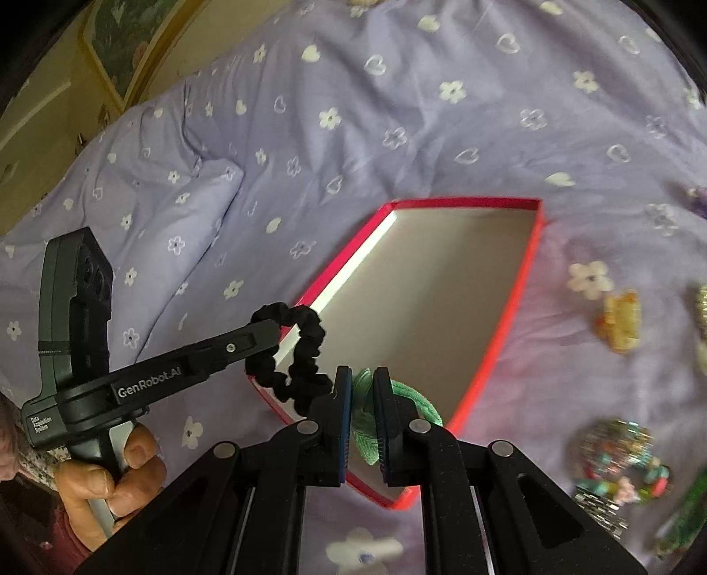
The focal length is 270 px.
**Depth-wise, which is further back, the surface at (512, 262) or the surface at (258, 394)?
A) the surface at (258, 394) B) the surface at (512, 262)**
A) the surface at (258, 394)

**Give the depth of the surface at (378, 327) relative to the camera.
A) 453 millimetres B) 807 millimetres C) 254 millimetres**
C) 254 millimetres

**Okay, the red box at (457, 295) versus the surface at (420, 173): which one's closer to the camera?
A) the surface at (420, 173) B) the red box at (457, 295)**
B) the red box at (457, 295)

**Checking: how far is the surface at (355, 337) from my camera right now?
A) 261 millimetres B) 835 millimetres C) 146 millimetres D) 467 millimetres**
A) 261 millimetres

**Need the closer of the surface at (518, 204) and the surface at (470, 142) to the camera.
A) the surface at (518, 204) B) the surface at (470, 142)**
A) the surface at (518, 204)

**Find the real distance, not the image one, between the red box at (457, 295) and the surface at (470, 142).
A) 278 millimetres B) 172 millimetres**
A) 278 millimetres

